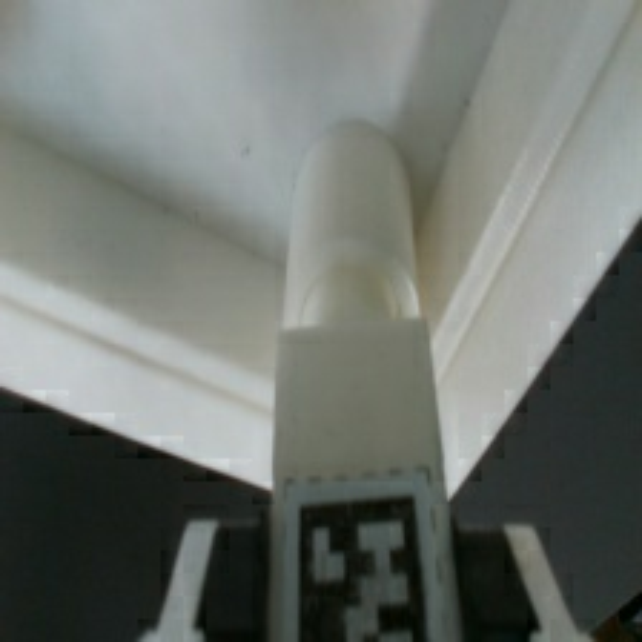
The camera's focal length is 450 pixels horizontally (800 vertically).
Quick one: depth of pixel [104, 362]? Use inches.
4.7 inches.

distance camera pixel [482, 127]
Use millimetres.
105 millimetres.

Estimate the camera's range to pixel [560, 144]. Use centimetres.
8.8 centimetres.

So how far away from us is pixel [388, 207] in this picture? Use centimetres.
11.0 centimetres.

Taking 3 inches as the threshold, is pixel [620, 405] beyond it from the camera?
Yep.

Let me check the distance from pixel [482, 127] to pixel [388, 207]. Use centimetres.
2.4 centimetres.

